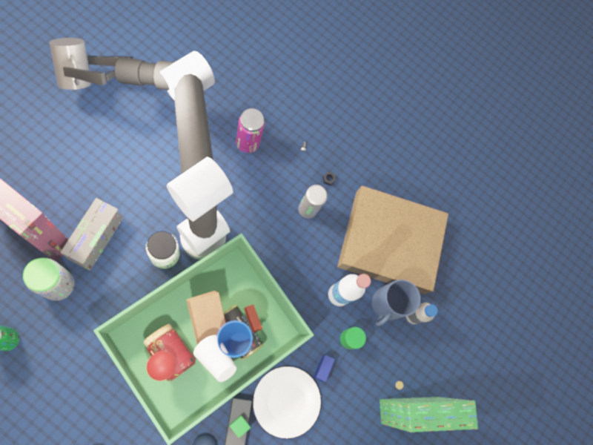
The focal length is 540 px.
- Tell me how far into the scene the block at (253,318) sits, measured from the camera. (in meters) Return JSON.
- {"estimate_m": 1.32}
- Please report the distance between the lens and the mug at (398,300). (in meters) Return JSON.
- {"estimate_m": 1.47}
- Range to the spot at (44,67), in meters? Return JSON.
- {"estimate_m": 1.48}
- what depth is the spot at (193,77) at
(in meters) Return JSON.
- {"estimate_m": 1.25}
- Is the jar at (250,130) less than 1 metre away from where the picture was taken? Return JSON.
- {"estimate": false}
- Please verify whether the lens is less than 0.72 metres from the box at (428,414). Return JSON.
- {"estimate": false}
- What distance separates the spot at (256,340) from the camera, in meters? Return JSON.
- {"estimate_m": 1.32}
